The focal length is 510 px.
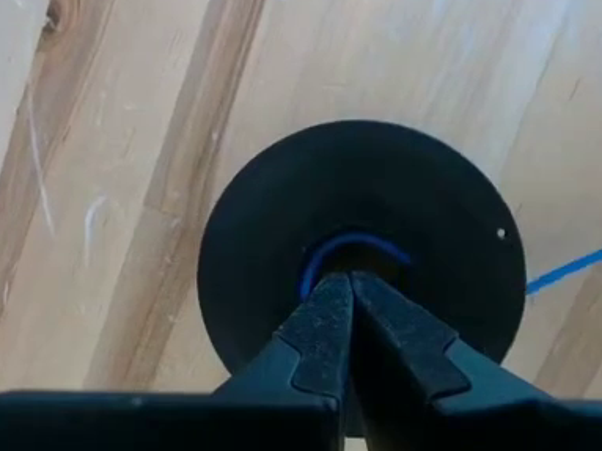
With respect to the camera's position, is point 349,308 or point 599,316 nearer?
point 349,308

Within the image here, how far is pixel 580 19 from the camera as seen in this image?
0.127 m

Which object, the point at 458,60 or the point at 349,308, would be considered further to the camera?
the point at 458,60

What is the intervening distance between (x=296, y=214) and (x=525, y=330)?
6.7 centimetres

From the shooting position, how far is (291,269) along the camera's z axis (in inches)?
5.22

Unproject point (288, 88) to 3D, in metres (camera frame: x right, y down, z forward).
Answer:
(-0.003, -0.036, 0.133)

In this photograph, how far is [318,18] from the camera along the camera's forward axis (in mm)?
131

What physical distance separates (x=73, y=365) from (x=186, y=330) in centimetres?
3.5

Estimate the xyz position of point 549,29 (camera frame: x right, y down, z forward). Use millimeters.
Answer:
(62, -49, 127)

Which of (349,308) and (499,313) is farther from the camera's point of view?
(499,313)

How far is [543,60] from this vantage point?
128mm

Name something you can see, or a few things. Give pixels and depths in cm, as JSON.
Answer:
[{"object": "small black round disc", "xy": [252, 266], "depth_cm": 13.4}]

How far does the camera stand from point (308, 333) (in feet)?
0.248

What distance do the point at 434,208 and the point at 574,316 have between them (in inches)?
1.87

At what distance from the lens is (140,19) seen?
134mm

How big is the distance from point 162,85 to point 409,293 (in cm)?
8.5

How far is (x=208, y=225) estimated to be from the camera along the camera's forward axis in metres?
0.134

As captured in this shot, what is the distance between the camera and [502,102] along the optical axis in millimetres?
130
